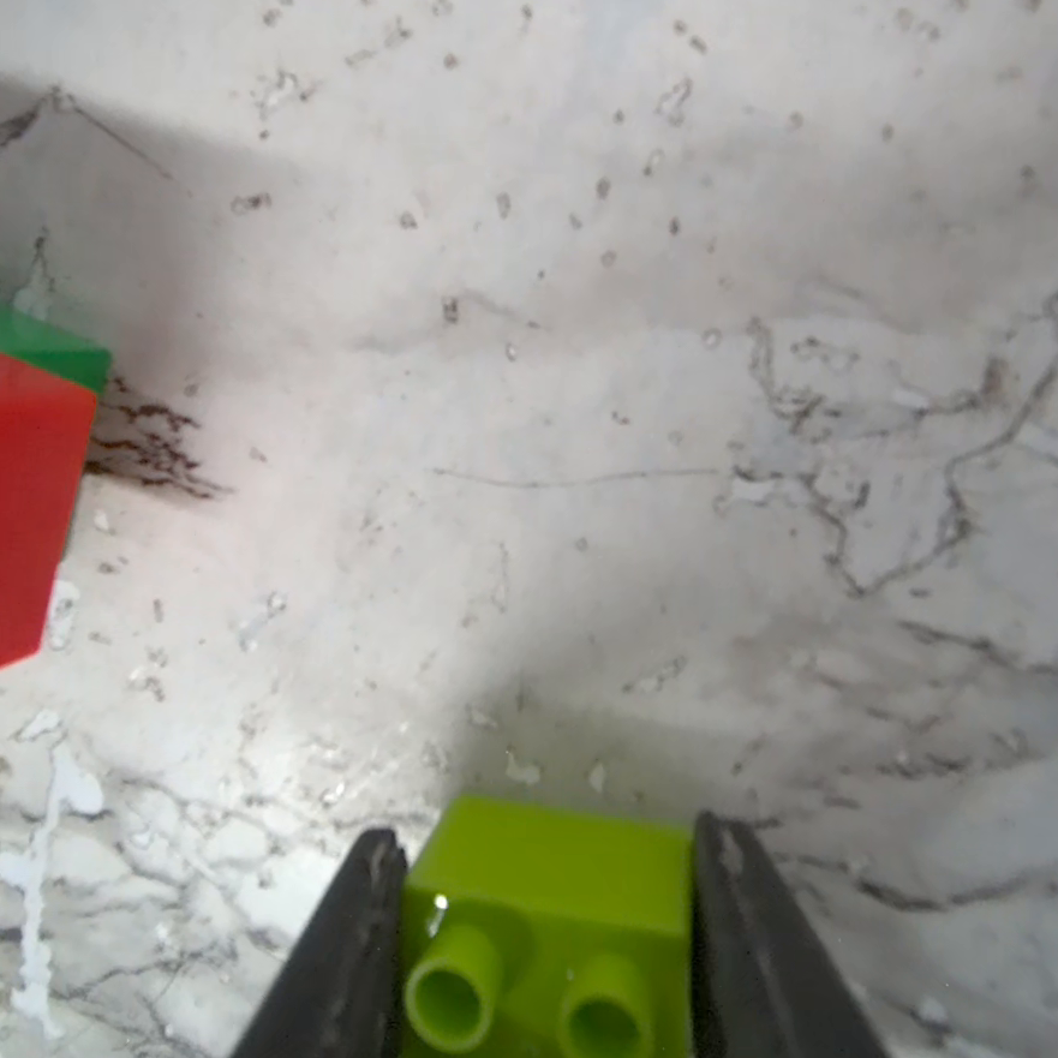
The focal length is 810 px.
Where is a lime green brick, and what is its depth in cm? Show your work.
Location: (545, 921)
Edges: (404, 970), (687, 973)
Size in the image = sqrt((687 - 404)^2 + (973 - 970)^2) = 283 px
Real size ≈ 2.7 cm
Depth = focal length * real size / size in the image = 810 * 2.7 / 283 = 7.7 cm
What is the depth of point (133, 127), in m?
0.112
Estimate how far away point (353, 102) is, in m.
0.104
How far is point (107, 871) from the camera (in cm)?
12.1
